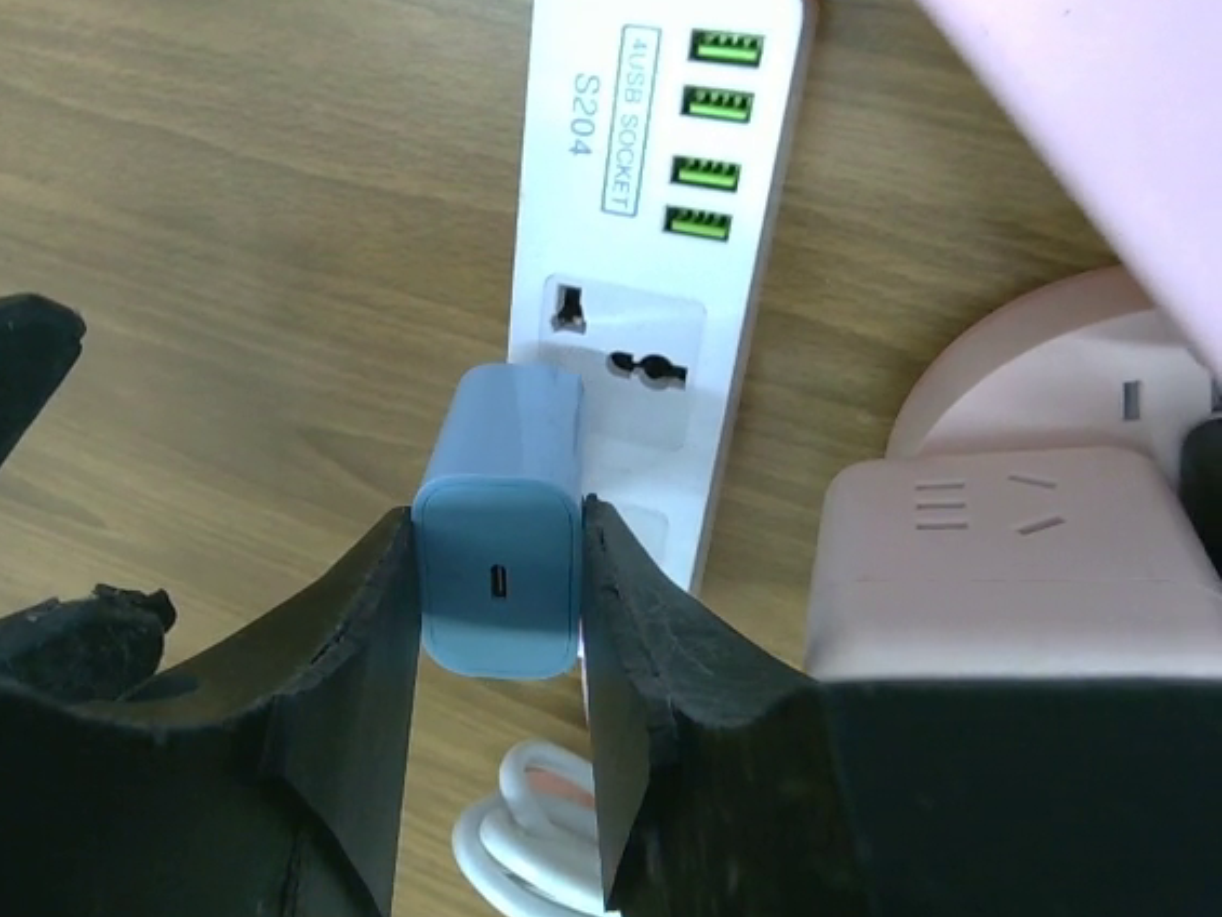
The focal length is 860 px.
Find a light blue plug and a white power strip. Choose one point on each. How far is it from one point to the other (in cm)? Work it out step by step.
Light blue plug: at (498, 504), depth ≈ 13.1 cm
White power strip: at (667, 52), depth ≈ 15.3 cm
Offset across the image ≈ 8.4 cm
Depth offset = 15.3 − 13.1 = 2.2 cm
Total distance = √(offset across the image² + depth offset²) = √(8.4² + 2.2²) = 8.7 cm
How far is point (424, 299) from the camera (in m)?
0.225
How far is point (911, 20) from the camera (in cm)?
16.4
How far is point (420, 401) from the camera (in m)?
0.238
